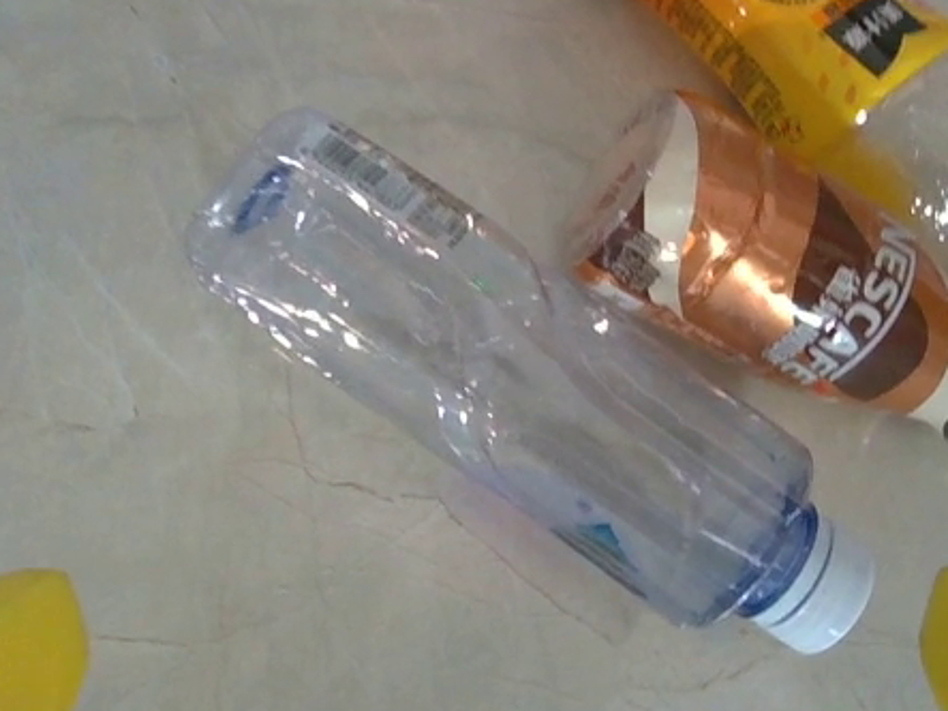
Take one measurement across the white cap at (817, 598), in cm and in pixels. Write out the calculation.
Real span ≈ 3.0 cm
Edge pixels: (787, 645), (856, 542)
Span in pixels = √((856 − 787)² + (645 − 542)²) = 124 px
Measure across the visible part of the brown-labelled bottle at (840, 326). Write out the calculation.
Real span ≈ 4.9 cm
Edge pixels: (807, 389), (898, 221)
Span in pixels = √((898 − 807)² + (389 − 221)²) = 191 px
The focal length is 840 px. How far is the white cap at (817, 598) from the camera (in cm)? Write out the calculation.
Depth = focal length × real span ÷ span in pixels = 840 × 3.0 ÷ 124 = 20.3 cm
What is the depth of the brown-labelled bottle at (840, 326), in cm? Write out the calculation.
Depth = focal length × real span ÷ span in pixels = 840 × 4.9 ÷ 191 = 21.5 cm
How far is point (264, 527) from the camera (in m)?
0.215
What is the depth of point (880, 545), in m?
0.246
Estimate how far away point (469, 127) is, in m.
0.267
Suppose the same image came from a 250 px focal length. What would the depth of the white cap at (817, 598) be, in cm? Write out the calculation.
Depth = focal length × real span ÷ span in pixels = 250 × 3.0 ÷ 124 = 6.0 cm
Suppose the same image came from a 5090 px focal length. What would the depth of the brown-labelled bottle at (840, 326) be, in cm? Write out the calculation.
Depth = focal length × real span ÷ span in pixels = 5090 × 4.9 ÷ 191 = 130.6 cm
